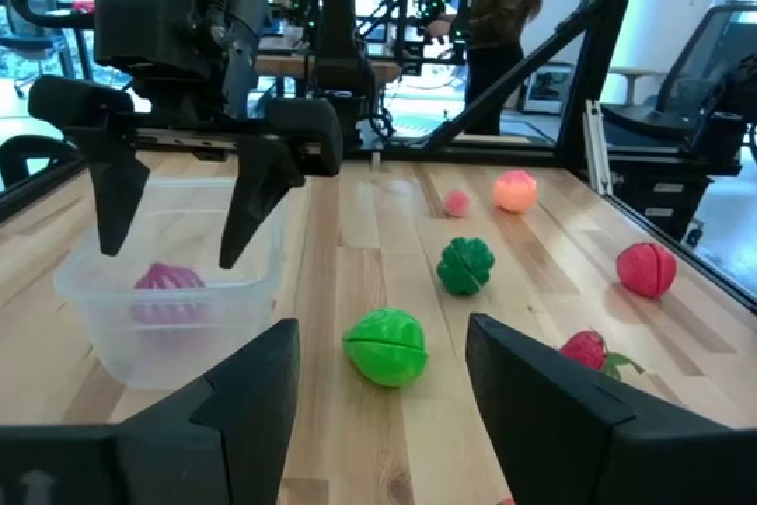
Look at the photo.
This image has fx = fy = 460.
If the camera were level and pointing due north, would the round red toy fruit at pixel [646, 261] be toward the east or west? East.
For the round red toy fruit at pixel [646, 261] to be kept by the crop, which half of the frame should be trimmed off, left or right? Left.
